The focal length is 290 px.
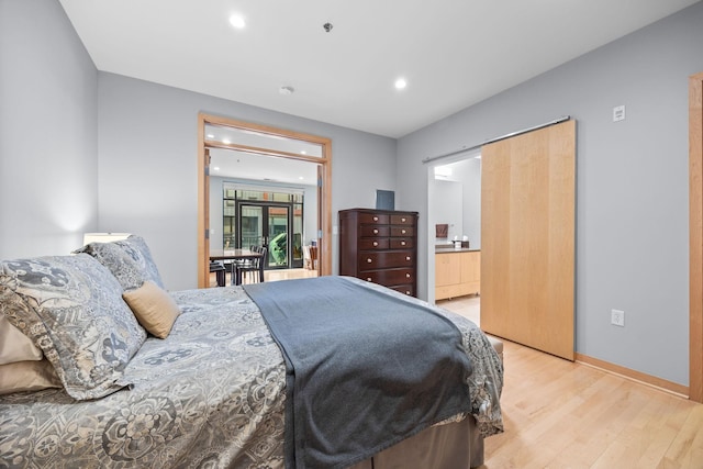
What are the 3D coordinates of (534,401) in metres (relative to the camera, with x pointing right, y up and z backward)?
(1.24, -1.13, -1.93)

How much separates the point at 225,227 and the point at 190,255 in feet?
16.2

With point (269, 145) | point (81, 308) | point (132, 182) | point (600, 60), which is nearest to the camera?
point (81, 308)

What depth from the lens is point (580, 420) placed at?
1738 millimetres

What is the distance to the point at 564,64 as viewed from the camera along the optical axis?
260 cm

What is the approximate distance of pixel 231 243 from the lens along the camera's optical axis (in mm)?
7859

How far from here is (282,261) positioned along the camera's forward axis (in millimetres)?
8625

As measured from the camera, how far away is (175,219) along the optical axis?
3072 millimetres

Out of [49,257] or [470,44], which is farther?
[470,44]

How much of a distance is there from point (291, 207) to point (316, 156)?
480 cm

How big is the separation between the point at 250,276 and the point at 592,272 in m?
6.00

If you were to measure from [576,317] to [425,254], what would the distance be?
6.45 feet

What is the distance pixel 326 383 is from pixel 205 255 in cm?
276

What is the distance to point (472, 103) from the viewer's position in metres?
3.40

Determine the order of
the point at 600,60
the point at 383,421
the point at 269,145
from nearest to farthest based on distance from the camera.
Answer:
the point at 383,421, the point at 600,60, the point at 269,145

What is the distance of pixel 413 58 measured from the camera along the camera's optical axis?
2537mm

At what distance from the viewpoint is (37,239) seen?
1705mm

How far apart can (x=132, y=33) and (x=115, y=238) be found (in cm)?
162

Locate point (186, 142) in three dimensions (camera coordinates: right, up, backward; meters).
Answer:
(-1.80, 1.00, -3.11)

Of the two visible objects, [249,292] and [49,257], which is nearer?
[49,257]

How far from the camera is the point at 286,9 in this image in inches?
78.1

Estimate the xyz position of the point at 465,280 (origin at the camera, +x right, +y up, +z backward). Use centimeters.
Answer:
(193, -78, -486)
